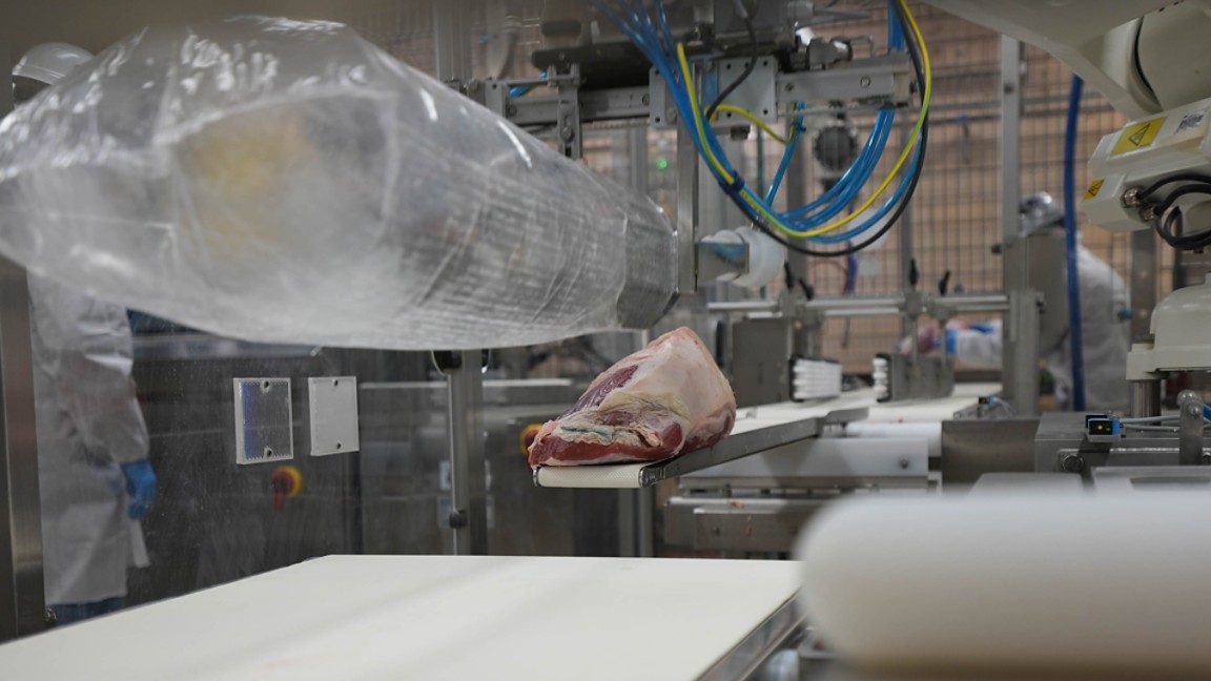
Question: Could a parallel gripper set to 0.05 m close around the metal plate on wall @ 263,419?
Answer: No

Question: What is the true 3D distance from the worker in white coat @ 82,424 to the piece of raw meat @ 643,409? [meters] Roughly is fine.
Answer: 1.3 m

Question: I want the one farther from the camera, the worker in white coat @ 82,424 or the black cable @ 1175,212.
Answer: The worker in white coat

